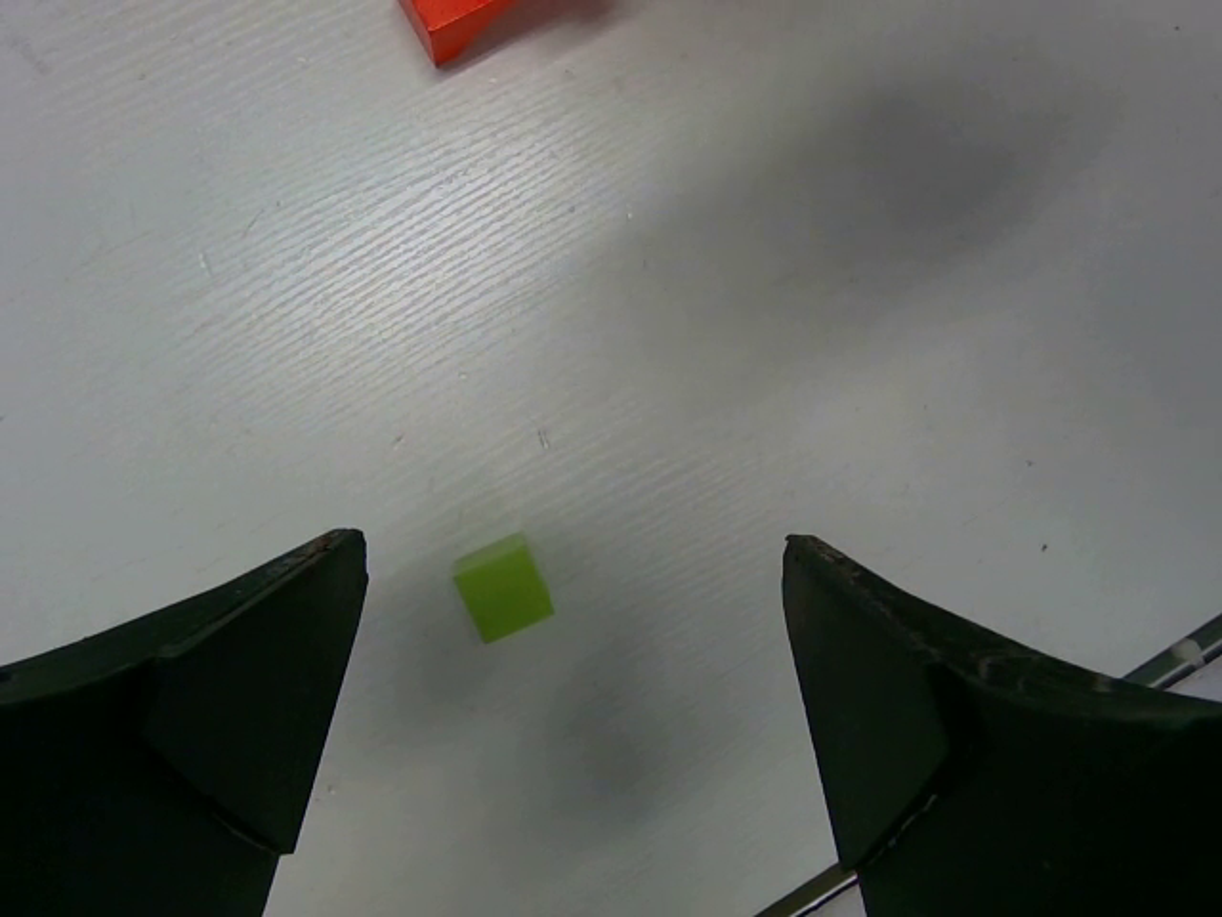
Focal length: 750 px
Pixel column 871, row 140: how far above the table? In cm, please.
0.0

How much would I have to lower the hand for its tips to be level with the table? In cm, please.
11.2

